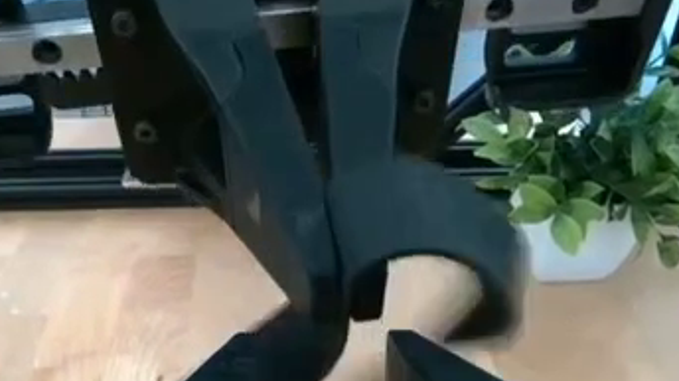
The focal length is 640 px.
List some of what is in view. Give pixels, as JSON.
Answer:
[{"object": "black rubber band", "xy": [413, 245]}]

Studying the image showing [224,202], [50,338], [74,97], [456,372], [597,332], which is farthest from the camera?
[597,332]

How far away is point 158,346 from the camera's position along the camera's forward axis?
0.385m

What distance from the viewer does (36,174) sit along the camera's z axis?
53.2 cm

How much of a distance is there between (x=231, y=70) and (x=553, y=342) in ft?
1.170

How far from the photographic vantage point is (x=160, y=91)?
132mm

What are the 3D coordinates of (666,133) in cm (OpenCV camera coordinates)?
(18.4, -3.1, 39.2)

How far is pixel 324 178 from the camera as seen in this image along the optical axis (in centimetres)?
9.5

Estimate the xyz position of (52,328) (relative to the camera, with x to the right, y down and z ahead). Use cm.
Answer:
(-18.8, 9.0, 39.4)

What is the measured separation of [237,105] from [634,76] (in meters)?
0.113

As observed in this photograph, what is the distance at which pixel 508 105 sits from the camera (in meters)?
0.173

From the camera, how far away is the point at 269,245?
9.7 cm

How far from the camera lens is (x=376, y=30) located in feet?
0.374

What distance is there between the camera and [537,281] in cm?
45.9

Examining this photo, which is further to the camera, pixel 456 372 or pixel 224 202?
pixel 224 202

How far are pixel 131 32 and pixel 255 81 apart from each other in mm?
35

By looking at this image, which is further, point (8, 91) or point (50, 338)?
point (50, 338)

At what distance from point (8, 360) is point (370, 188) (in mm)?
361
